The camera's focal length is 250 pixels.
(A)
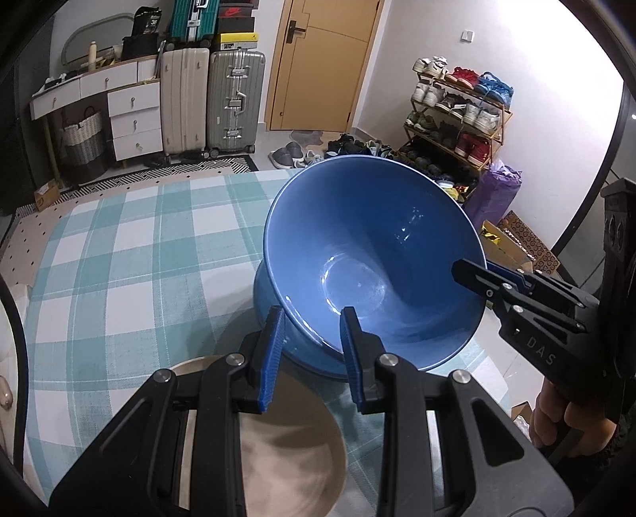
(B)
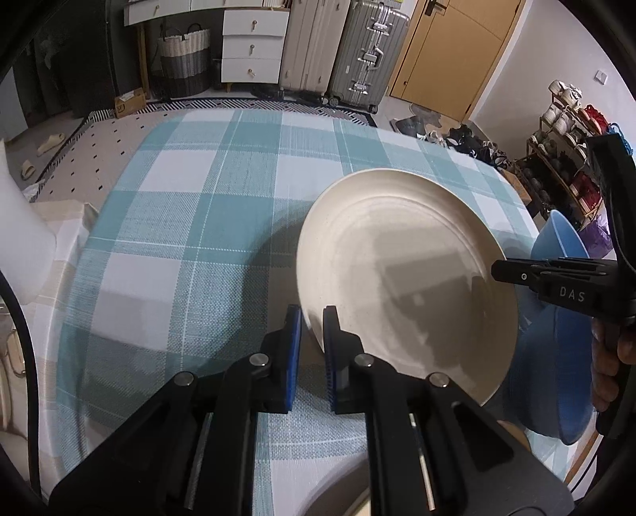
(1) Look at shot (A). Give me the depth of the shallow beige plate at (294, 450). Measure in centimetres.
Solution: About 22.6 cm.
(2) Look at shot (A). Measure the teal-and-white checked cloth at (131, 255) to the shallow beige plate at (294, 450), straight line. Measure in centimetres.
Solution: I get 44.1 cm.
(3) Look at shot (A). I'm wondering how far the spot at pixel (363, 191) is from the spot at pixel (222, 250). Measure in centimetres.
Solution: Best guess: 31.0 cm.
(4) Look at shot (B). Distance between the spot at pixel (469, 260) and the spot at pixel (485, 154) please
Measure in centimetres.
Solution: It comes to 204.1 cm.
